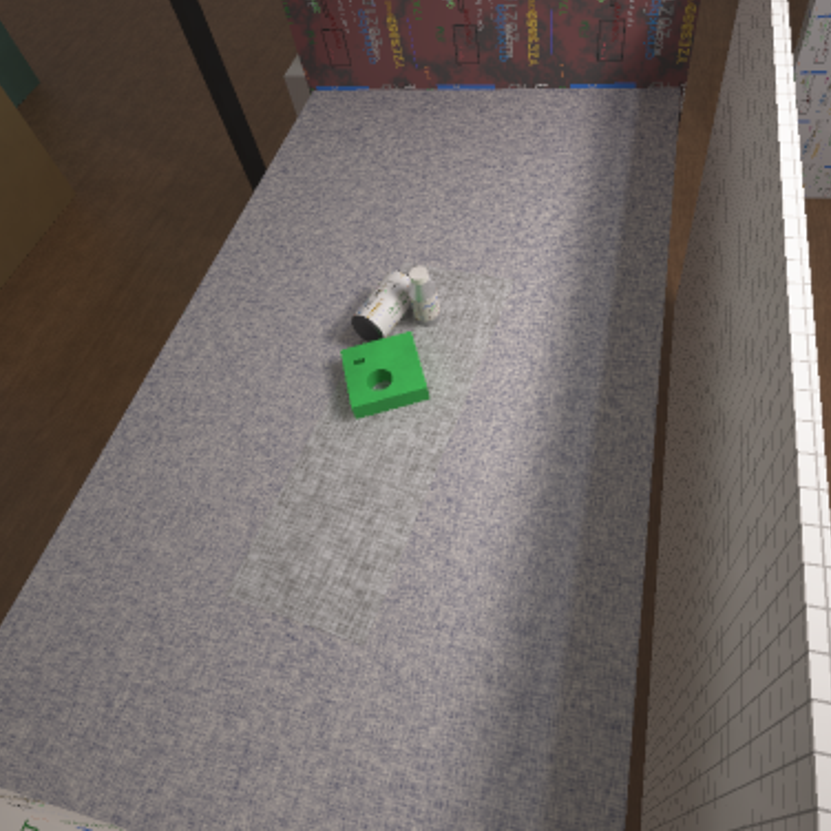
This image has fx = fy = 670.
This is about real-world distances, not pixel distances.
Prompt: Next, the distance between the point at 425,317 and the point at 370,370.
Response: 14 cm

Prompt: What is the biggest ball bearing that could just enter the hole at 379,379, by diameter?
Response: 4 cm

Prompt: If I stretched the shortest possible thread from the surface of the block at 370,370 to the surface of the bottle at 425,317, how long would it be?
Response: 4 cm

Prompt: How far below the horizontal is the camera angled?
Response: 54°

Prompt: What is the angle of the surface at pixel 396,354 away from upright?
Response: 90°

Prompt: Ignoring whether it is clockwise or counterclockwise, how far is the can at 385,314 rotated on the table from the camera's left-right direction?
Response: 58°

